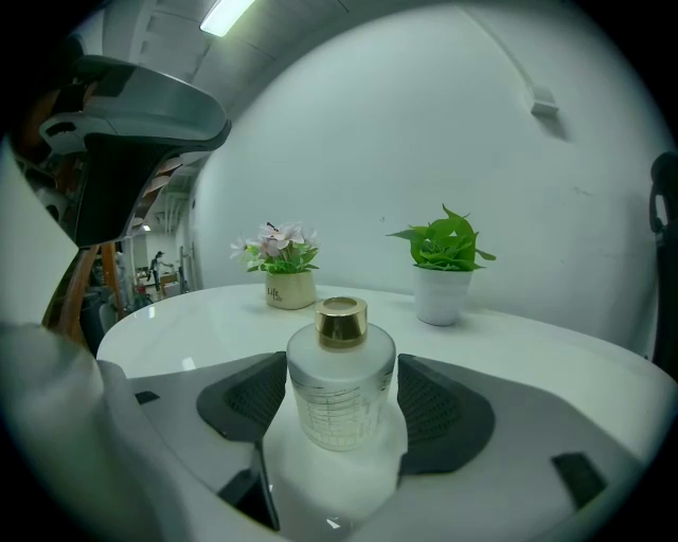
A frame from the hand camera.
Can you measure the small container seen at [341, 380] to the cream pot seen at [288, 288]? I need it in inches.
11.2
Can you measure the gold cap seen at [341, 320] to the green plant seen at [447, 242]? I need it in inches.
9.3
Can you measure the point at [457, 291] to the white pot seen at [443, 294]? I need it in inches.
0.9
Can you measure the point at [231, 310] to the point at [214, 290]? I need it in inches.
9.8
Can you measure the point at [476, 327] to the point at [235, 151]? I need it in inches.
68.4
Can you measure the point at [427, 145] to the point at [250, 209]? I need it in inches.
37.7
